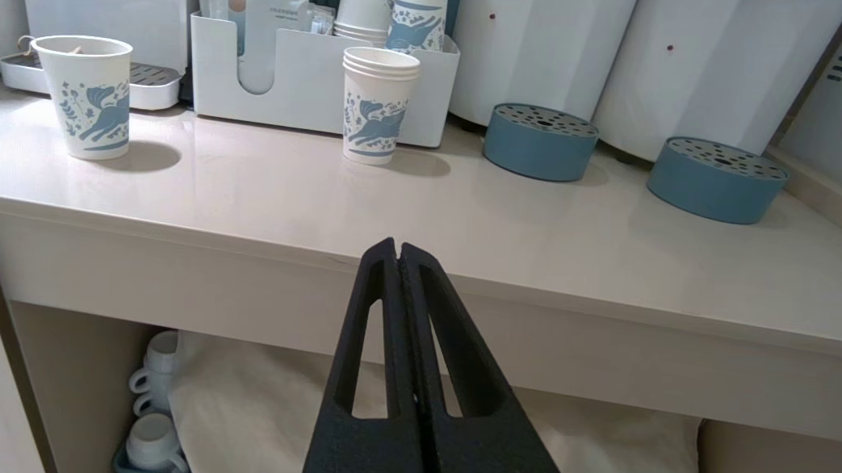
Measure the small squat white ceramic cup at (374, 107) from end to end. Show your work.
Actual span ≈ 11.0 cm
Endpoints: (367, 163), (383, 49)
Span in the image = √((383 - 367)² + (163 - 49)²) = 115 px
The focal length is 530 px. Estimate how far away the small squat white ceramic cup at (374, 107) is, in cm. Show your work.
Depth = focal length × actual span / span in the image = 530 × 11.0 / 115 = 50.7 cm
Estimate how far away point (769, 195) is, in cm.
52.8
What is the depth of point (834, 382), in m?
0.404
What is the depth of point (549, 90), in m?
0.625
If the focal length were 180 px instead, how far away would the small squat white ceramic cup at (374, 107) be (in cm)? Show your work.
Depth = focal length × actual span / span in the image = 180 × 11.0 / 115 = 17.2 cm
